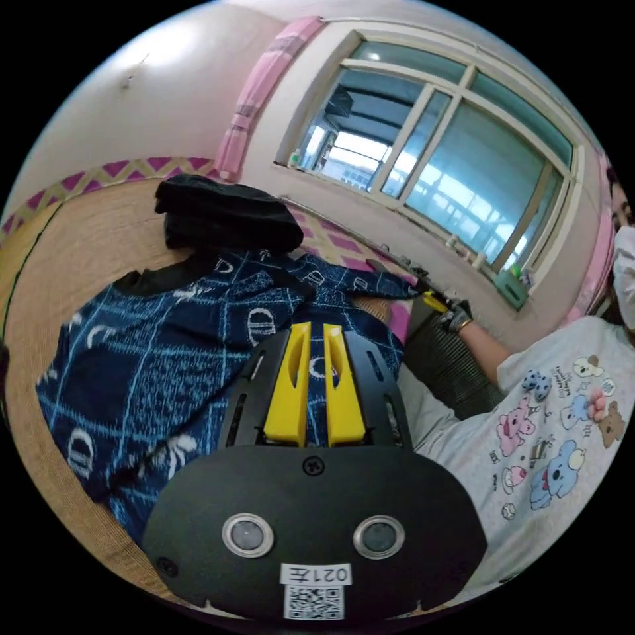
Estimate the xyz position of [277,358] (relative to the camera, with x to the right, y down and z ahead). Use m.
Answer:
(-0.021, 0.018, 0.092)

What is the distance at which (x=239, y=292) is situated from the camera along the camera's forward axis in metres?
0.331

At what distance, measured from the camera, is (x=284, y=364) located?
9.0cm

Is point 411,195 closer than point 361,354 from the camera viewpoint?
No

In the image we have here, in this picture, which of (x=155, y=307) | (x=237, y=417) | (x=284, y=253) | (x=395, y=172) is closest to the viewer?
(x=237, y=417)

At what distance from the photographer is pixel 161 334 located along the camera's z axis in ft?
0.702

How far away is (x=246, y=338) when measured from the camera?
27.0 centimetres

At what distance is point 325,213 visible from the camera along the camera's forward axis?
1196 mm

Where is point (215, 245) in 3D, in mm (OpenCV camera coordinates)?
(-266, -199, 412)

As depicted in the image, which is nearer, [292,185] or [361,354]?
[361,354]

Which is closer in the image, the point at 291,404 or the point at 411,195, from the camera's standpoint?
the point at 291,404

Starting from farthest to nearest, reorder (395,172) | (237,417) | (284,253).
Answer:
(395,172) → (284,253) → (237,417)

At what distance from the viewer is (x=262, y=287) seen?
36.0 cm

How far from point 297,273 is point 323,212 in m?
0.994

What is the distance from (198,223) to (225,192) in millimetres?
104

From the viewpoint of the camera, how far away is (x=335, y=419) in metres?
0.067

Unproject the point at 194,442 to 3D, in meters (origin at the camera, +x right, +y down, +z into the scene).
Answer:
(-0.139, 0.133, 0.155)

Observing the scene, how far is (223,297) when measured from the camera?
1.016 feet

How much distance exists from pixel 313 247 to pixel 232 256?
1.245ft

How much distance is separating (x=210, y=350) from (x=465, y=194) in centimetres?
157.8

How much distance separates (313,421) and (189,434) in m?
0.156

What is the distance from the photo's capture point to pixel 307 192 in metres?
1.185

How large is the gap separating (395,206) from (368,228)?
0.269 m
